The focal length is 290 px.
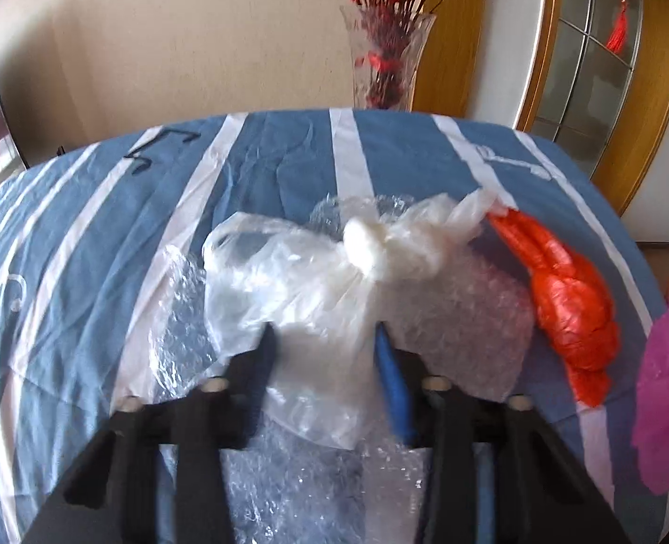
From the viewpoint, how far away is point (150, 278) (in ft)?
0.53

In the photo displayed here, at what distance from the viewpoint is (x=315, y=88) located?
62.5cm

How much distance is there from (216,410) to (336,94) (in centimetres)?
75.4

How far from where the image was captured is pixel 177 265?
16.9cm

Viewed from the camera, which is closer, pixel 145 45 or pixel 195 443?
pixel 195 443

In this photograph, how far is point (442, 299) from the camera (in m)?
0.14

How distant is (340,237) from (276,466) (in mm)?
138

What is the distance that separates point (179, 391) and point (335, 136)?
0.26 m

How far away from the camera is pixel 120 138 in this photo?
0.31 m

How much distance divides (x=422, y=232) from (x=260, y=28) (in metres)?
0.68

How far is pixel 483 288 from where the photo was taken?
148mm

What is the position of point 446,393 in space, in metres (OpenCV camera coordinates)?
(0.032, 0.035, 0.073)

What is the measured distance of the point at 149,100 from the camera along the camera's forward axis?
1.894 ft

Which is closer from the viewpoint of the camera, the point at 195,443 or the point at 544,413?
the point at 195,443

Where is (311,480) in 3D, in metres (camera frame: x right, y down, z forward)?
(-0.009, 0.090, 0.101)

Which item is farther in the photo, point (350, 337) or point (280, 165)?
point (280, 165)

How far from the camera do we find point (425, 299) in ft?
0.47

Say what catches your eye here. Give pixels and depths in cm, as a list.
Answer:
- blue striped tablecloth (92, 245): 17.9 cm
- orange bag (568, 301): 11.7 cm
- bubble wrap (460, 329): 13.9 cm
- white plastic bag (309, 292): 12.3 cm
